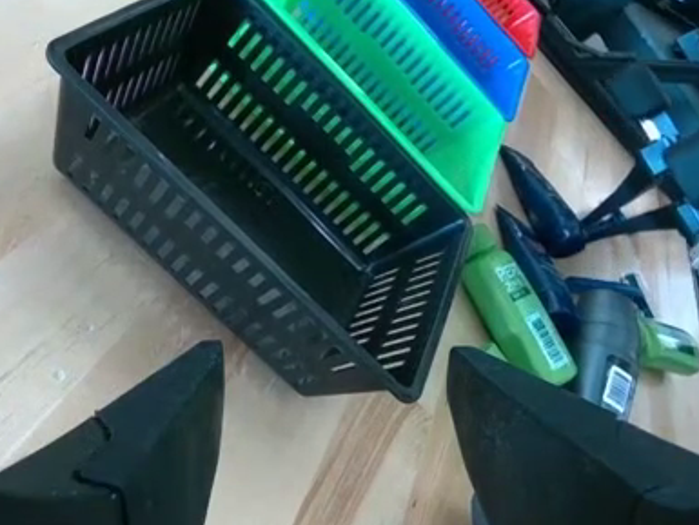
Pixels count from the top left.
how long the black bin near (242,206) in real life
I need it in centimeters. 16.0 cm
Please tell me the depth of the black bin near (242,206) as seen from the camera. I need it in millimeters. 271 mm
